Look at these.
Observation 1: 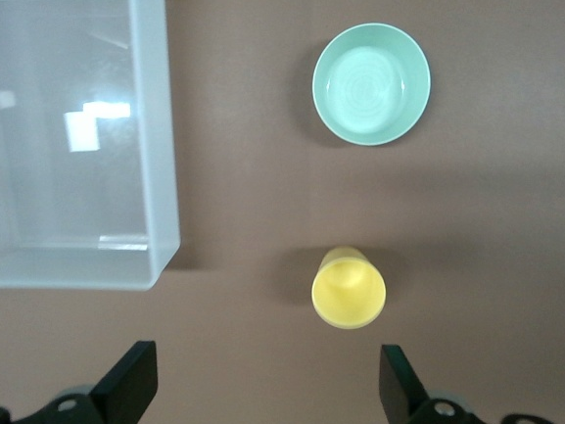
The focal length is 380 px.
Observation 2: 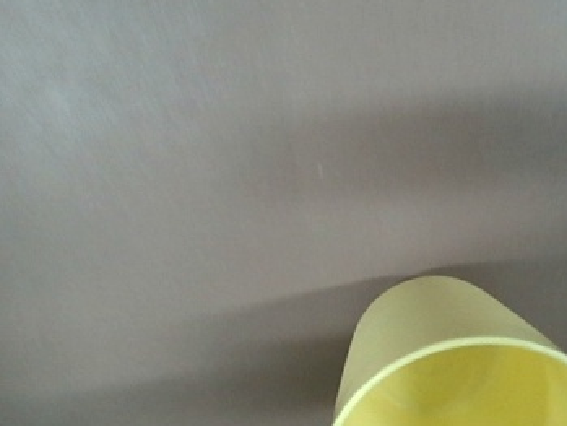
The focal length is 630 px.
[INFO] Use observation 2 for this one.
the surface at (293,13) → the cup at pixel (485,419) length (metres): 0.15
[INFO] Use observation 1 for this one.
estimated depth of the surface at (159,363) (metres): 0.51
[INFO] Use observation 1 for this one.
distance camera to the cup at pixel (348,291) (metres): 0.46
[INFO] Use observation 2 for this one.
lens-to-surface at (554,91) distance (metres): 0.21
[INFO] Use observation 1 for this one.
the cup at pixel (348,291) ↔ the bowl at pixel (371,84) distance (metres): 0.24
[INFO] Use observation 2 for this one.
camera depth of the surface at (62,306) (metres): 0.23
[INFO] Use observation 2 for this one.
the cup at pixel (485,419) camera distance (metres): 0.21
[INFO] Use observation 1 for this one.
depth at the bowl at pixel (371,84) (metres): 0.42
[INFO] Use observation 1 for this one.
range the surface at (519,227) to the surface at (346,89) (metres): 0.26
